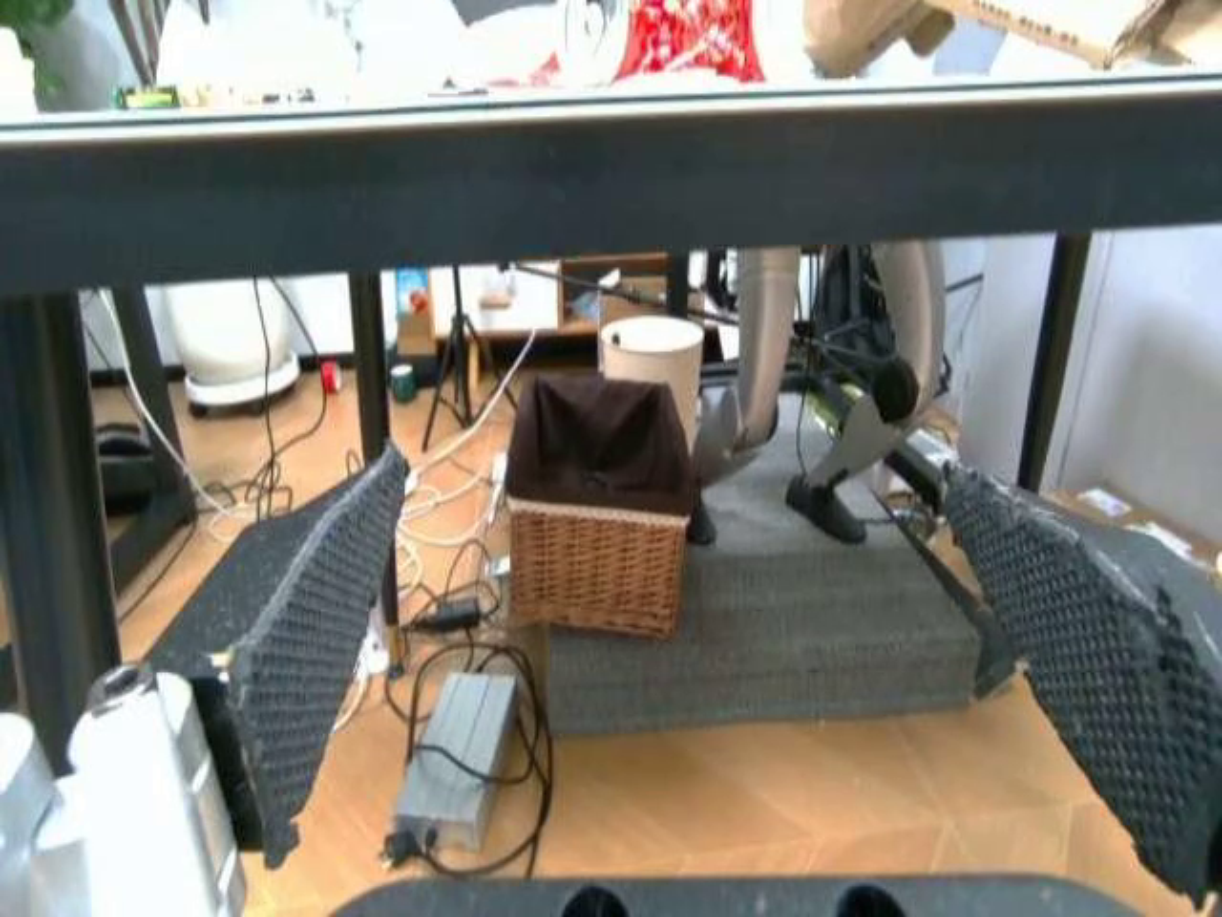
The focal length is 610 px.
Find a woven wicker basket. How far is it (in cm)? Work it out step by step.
Pixel: (596, 568)
Edge pixels: (512, 560), (681, 577)
Size in pixels = √((681 − 512)² + (577 − 560)²) = 170 px
Physical size ≈ 29.2 cm
Depth = focal length × physical size ÷ size in pixels = 610 × 29.2 ÷ 170 = 104.8 cm
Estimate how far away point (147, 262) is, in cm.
23.5
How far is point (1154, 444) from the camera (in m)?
1.173
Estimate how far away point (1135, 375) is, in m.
1.201
